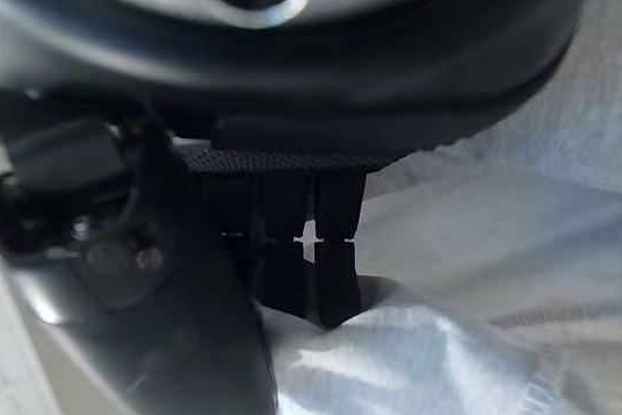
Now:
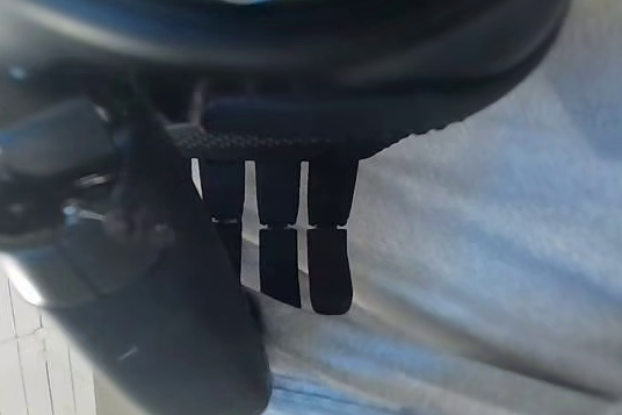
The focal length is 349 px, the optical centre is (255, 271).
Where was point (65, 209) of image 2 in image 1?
moved
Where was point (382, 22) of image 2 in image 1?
on the gripper
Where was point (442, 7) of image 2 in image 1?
on the gripper
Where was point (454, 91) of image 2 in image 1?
on the gripper
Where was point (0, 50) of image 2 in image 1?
moved
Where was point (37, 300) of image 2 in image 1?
on the gripper
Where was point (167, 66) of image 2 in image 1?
on the gripper
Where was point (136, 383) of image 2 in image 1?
on the gripper
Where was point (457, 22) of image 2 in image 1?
on the gripper
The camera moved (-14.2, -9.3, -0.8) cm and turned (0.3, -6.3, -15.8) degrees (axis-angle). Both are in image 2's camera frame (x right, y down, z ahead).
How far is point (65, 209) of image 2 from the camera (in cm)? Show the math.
Same point in image 1: it moved, so can't triangulate
Estimated depth ≈ 4.9 cm
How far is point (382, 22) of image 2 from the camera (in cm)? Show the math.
Same point in image 1: it moves with the camera, so can't triangulate
Estimated depth ≈ 4.8 cm
